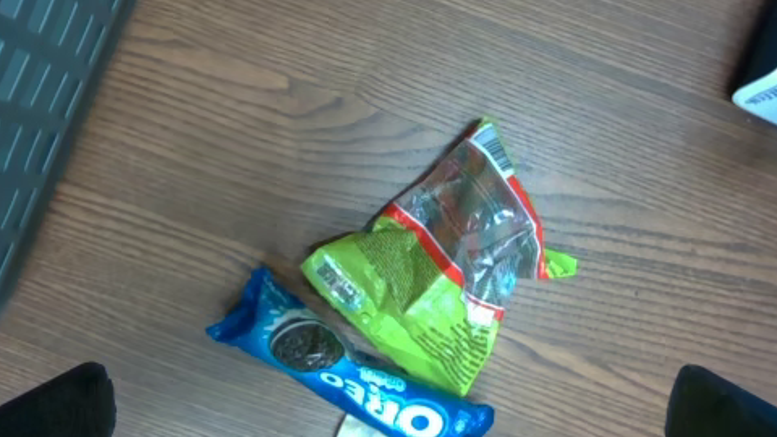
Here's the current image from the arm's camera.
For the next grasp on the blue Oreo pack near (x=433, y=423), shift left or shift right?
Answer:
Right
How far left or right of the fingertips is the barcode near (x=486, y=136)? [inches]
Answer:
2.8 in right
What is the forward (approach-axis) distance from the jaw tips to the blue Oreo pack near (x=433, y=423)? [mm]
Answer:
175 mm
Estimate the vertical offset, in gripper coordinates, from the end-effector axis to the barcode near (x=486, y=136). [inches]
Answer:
1.6 in down
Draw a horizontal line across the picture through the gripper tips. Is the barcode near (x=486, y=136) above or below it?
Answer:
Above
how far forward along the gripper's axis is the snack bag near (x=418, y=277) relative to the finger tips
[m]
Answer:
0.220 m
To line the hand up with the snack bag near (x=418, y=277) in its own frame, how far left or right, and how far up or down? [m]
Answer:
0.024 m right, 0.120 m down
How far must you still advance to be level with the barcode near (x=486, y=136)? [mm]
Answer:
273 mm
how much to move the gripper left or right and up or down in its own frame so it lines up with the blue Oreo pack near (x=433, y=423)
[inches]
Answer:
1.3 in right, 8.0 in down
